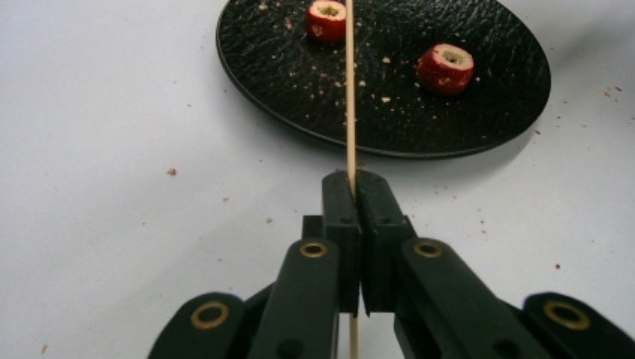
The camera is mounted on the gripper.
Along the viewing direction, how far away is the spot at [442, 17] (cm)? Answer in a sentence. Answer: Looking through the camera, the spot at [442, 17] is about 24.3 centimeters away.
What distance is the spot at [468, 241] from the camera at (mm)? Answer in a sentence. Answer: From the viewpoint of this photo, the spot at [468, 241] is 154 millimeters away.
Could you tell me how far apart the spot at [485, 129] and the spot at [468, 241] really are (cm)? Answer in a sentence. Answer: distance from the spot at [485, 129] to the spot at [468, 241] is roughly 6.0 centimeters
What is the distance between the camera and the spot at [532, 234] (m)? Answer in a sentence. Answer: The z-distance from the camera to the spot at [532, 234] is 0.158 meters.
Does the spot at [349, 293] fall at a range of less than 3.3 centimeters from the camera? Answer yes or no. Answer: No
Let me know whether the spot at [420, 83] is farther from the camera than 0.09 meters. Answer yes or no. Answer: Yes
